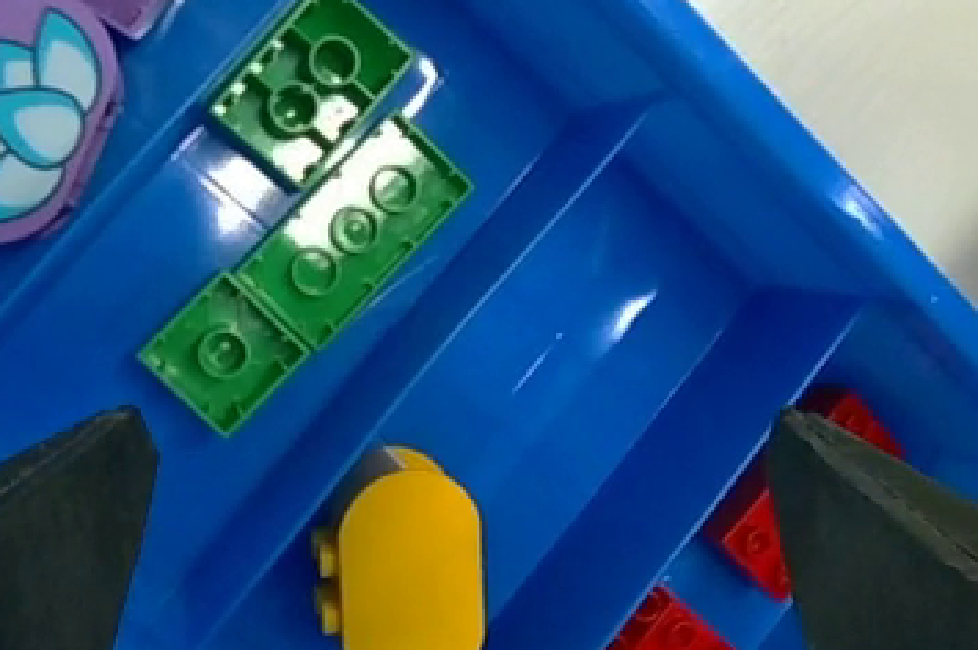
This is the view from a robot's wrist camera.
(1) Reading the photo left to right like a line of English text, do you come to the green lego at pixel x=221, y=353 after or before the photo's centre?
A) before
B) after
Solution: A) before
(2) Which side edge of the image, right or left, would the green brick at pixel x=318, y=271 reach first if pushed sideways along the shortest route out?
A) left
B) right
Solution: A) left
